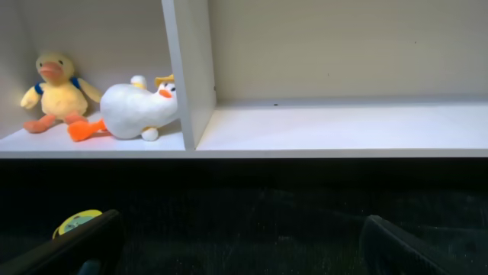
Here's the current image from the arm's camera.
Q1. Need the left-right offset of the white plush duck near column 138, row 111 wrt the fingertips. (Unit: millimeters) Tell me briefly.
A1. Probably 165 millimeters left.

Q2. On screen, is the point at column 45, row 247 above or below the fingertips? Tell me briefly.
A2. In the photo, the point at column 45, row 247 is below the fingertips.

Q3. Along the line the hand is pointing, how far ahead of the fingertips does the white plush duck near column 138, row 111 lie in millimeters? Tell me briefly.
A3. Approx. 238 millimeters.

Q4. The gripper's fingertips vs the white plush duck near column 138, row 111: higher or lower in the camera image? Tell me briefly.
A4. The gripper's fingertips are lower in the camera image.

